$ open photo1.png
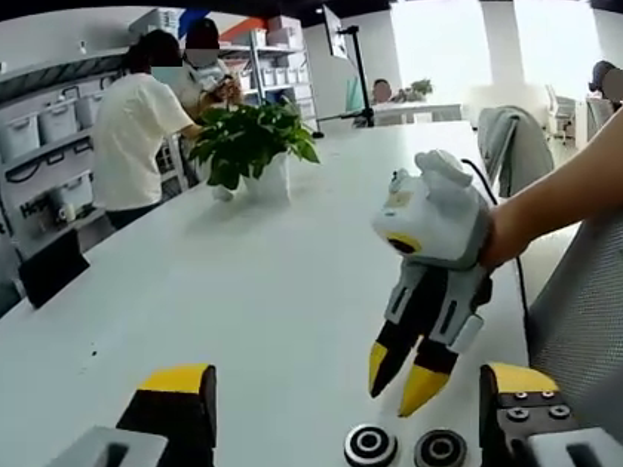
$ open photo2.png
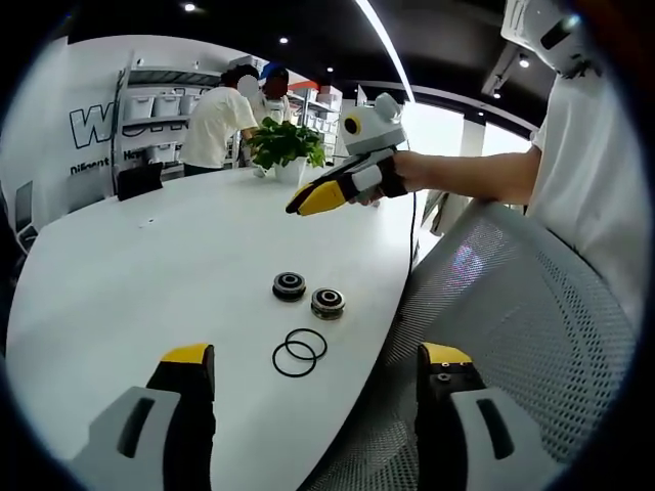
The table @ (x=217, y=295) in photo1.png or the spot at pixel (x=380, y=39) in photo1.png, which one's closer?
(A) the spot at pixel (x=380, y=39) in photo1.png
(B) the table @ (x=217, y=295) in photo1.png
B
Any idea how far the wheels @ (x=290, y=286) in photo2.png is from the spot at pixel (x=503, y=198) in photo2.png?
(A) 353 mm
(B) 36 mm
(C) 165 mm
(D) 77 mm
A
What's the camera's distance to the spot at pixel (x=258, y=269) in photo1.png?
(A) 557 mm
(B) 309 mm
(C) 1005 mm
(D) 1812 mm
A
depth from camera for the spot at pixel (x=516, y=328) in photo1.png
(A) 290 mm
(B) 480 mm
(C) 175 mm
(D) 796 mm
A
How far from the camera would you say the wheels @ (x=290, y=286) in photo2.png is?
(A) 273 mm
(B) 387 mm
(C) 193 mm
A
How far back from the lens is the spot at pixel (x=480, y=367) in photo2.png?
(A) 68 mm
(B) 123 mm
B
